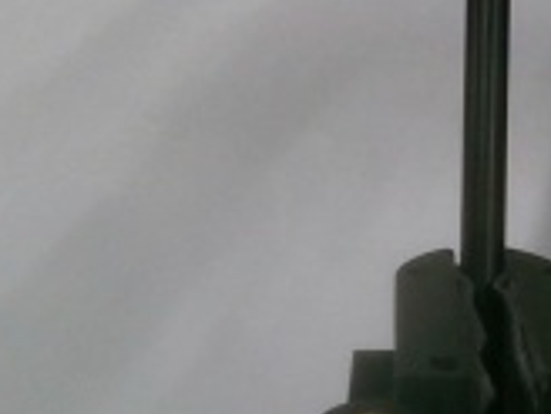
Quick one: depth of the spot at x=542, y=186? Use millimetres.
239 mm
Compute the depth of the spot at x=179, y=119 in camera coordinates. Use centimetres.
27.0 cm
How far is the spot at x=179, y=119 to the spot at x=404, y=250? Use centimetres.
9.8 cm
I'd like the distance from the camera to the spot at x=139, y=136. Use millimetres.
263 mm
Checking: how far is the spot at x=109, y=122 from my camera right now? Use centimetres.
26.9 cm
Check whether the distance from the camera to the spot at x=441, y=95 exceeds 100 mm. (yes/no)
yes
